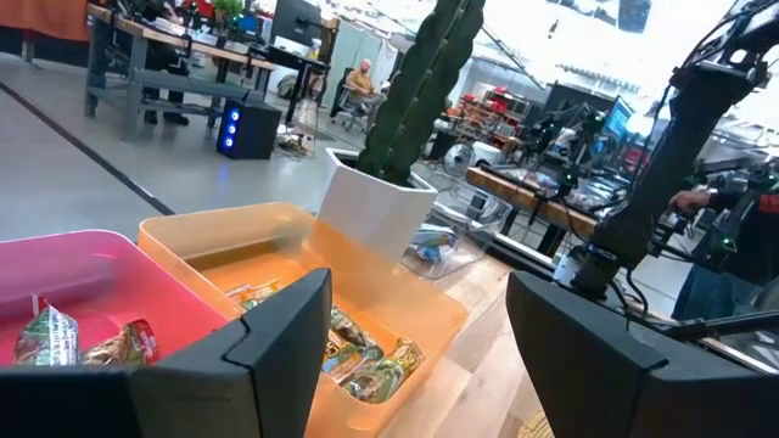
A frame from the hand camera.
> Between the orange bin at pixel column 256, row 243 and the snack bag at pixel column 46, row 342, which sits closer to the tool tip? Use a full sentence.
Given the orange bin and the snack bag at pixel column 46, row 342, the closer one to the gripper is the snack bag.
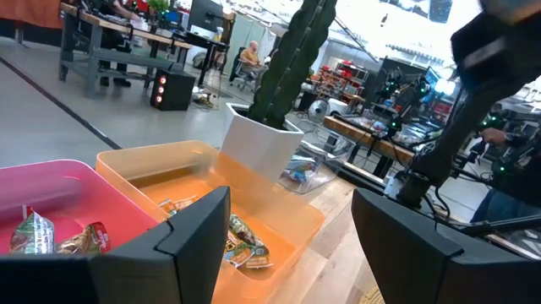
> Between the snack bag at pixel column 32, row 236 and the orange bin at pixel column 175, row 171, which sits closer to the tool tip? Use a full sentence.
Given the snack bag at pixel column 32, row 236 and the orange bin, the closer one to the gripper is the snack bag.
